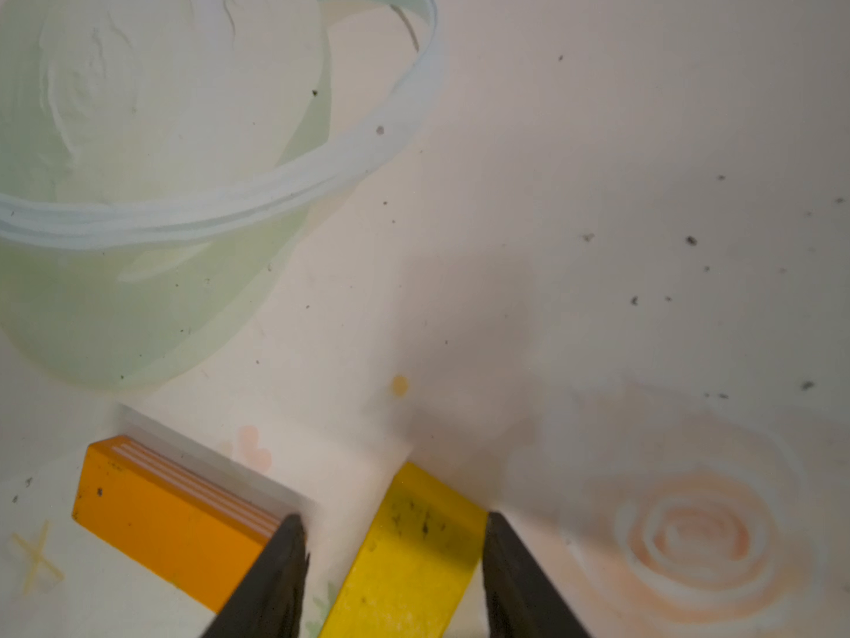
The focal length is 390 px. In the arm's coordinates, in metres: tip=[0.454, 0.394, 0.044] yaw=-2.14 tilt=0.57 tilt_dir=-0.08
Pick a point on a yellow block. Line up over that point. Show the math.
Yellow block: pixel (411, 571)
Spot straight below the gripper: (415, 489)
Gap right in the image ≈ -0.001 m
Gap up in the image ≈ -0.022 m
Image right, in the arm's axes = (cos(yaw), sin(yaw)) = (cos(-2.14), sin(-2.14)) = (-0.539, -0.842)
Image up, in the arm's axes = (-sin(yaw), cos(yaw)) = (0.842, -0.539)
Move = gap right × image right + gap up × image up = -0.001 × (-0.539, -0.842) + (-0.022) × (0.842, -0.539) = (-0.018, 0.013) m
Goal = tip + move = (0.454, 0.394) + (-0.018, 0.013) = (0.436, 0.407) m
Length of the move = √((-0.018)² + 0.013²) = 0.022 m
Already lined up (within 0.02 m)? 0.022 ≥ 0.02, so no
